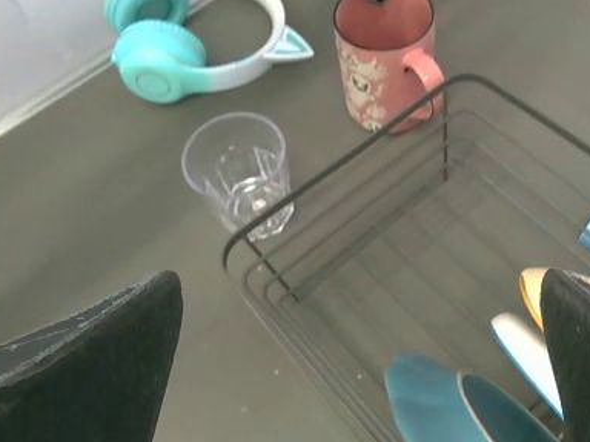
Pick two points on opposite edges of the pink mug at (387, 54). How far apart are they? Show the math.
True size ≈ 8.2 cm
Opposite edges: (340, 62), (434, 48)
Size in pixels = √((434 − 340)² + (62 − 48)²) = 95 px
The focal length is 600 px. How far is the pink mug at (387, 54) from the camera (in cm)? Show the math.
Distance = focal length × true size / size in pixels = 600 × 8.2 / 95 = 51.8 cm
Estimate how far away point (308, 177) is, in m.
0.57
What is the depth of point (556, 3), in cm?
67.1
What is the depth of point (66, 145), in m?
0.61
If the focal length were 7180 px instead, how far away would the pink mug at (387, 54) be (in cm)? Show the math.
Distance = focal length × true size / size in pixels = 7180 × 8.2 / 95 = 619.7 cm
